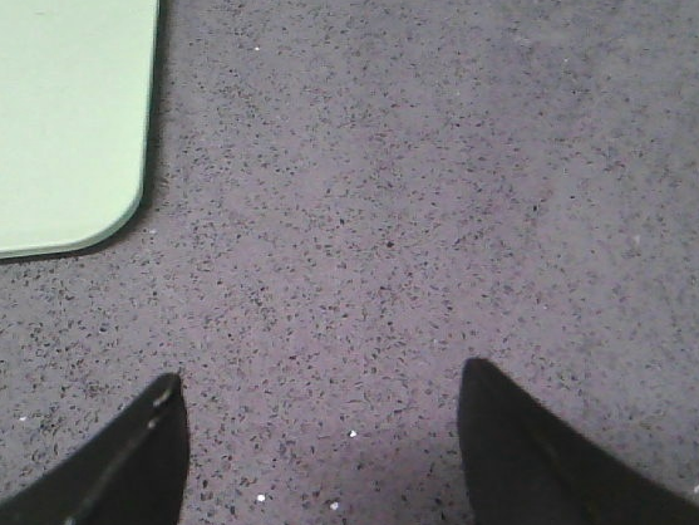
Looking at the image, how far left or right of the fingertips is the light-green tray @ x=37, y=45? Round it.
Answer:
left 0.18 metres
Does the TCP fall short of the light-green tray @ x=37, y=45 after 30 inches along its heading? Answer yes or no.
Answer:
no
